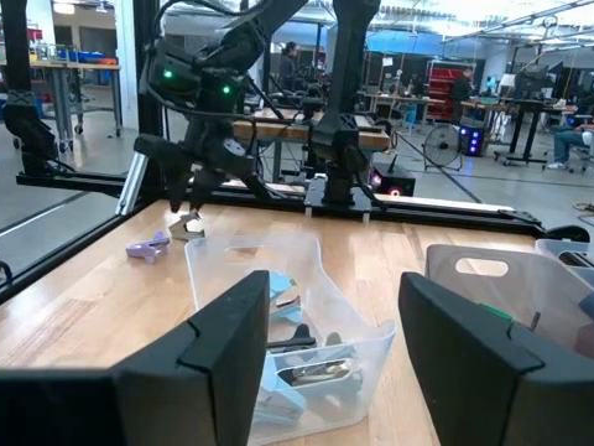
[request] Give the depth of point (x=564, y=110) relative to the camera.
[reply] 4.5 m.
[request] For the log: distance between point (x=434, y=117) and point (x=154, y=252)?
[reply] 4.7 m.
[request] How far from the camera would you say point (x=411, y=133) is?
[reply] 4.6 m.
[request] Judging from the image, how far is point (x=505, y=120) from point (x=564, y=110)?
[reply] 0.6 m.
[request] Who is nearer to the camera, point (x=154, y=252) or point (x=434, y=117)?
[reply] Point (x=154, y=252).
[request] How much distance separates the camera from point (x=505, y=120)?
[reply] 4.8 m.
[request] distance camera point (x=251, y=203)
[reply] 0.8 m.
